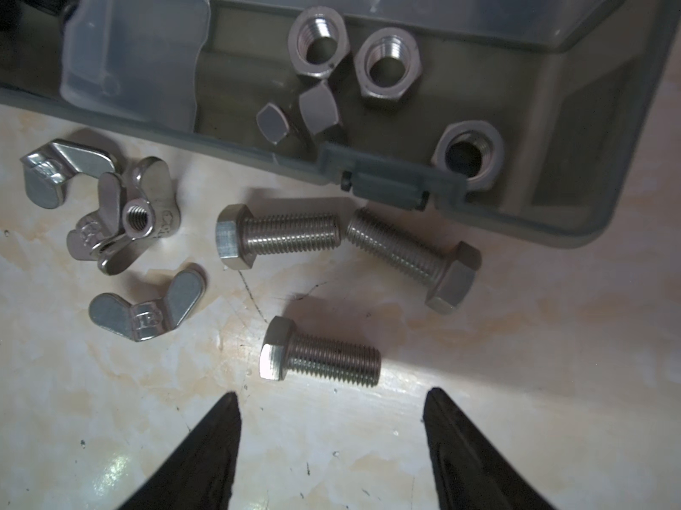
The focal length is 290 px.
Q1. Taking 10 inches as the threshold, is the spot at pixel (343,473) beyond it from the camera?
A) Yes
B) No
A1. B)

Q2. Given the spot at pixel (303,303) and the spot at pixel (39,216), return the one closer to the camera.
A) the spot at pixel (39,216)
B) the spot at pixel (303,303)
A2. B)

Q3. Would you say the spot at pixel (347,87) or the spot at pixel (93,357) is farther from the camera?
A) the spot at pixel (347,87)
B) the spot at pixel (93,357)
A3. B)

Q4. Identify whichever of the spot at pixel (300,24) and the spot at pixel (92,96) lies farther from the camera.
A) the spot at pixel (300,24)
B) the spot at pixel (92,96)
A4. A)

Q5. how far is it the spot at pixel (39,216) to the spot at pixel (343,473)
A) 12.3 inches
B) 8.3 inches
A5. B)

Q6. Estimate the true distance between the spot at pixel (347,87) and the spot at pixel (92,96).
A) 5.3 inches
B) 3.5 inches
A6. B)

